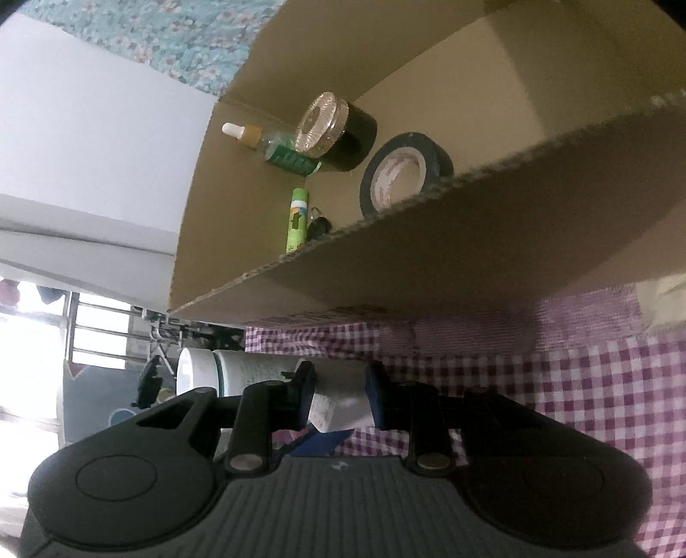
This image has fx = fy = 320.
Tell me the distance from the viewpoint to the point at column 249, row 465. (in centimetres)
Roughly 5 cm
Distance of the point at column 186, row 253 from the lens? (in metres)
Roughly 0.22 m
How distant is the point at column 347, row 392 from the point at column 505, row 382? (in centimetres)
Roughly 7 cm
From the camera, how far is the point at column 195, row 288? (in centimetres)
Roughly 22 cm
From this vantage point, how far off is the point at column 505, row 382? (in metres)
Roughly 0.12 m
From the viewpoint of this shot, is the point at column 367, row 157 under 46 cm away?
Yep
